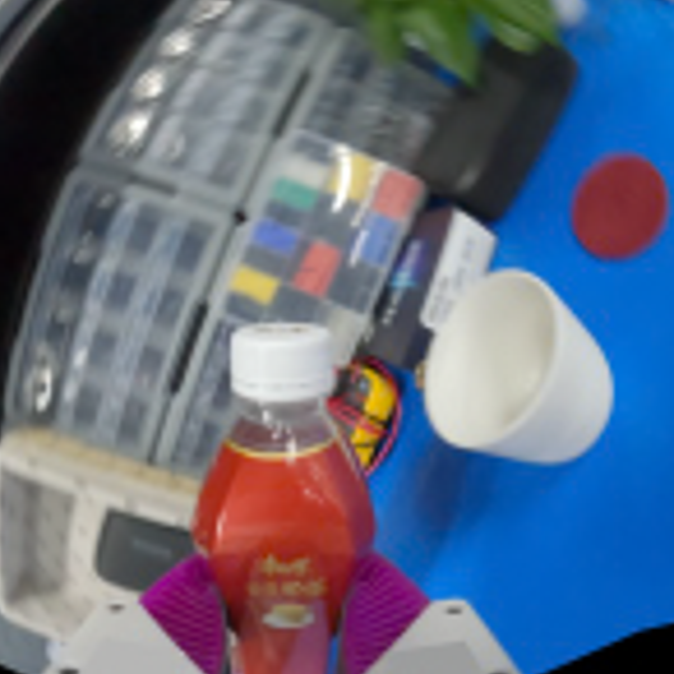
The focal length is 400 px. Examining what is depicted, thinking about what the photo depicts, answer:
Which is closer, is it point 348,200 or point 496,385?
point 496,385

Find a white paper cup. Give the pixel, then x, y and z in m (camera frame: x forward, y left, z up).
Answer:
[519,371], at (0.229, -0.112, -0.018)

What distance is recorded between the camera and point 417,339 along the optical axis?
0.31 metres

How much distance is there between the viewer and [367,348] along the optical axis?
0.36 m

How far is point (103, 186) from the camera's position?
324mm

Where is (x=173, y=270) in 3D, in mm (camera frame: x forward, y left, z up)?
(364, 156, 68)

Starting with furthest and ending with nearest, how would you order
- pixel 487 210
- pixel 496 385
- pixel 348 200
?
1. pixel 348 200
2. pixel 487 210
3. pixel 496 385

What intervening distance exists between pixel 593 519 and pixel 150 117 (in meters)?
0.48

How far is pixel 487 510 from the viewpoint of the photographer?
0.24 metres

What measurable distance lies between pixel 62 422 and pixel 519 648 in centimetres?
45.1

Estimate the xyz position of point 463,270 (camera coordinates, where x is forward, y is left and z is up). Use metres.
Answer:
(0.317, -0.104, 0.056)

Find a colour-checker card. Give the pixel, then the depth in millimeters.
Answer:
(367, 228), 354 millimeters

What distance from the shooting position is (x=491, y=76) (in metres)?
0.27

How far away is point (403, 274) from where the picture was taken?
1.149 feet

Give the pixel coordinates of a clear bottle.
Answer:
(283, 523)

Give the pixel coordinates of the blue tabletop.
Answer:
(643, 99)

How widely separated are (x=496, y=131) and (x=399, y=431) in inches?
10.89

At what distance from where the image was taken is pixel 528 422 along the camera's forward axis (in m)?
0.15

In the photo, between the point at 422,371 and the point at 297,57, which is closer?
the point at 422,371

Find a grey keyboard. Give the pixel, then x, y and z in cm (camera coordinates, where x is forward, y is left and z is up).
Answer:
(205, 214), at (36.0, 12.2, 12.0)

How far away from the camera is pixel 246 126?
14.33 inches

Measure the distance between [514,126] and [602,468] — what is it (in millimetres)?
254
